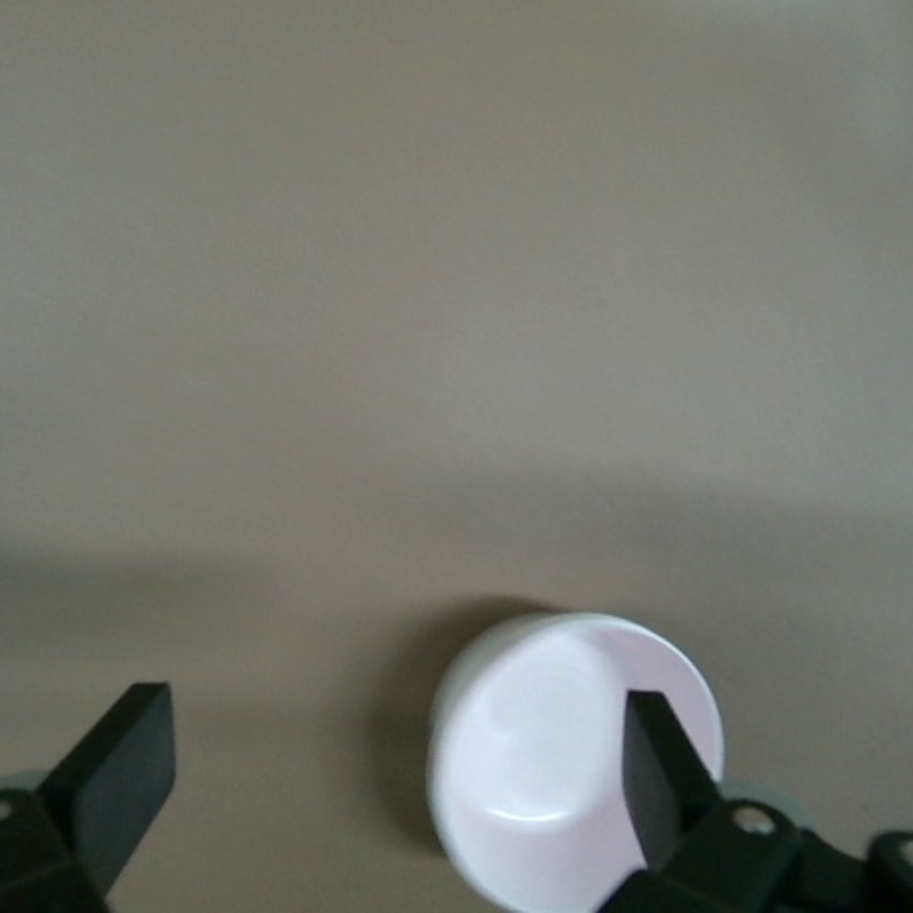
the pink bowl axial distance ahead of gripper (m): 0.151
